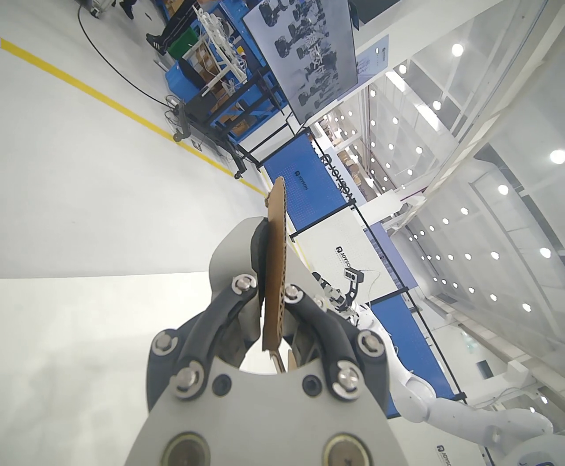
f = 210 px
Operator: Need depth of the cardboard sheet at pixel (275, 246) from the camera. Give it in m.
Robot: The camera is 0.11 metres from the cardboard sheet at pixel (275, 246).
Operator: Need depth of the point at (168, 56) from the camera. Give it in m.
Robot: The camera is 2.87 metres from the point at (168, 56).
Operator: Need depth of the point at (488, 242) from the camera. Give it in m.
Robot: The camera is 4.45 metres from the point at (488, 242).
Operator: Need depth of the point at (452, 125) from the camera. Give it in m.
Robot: The camera is 4.04 metres from the point at (452, 125).
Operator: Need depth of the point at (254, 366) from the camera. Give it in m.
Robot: The camera is 0.51 metres from the point at (254, 366).
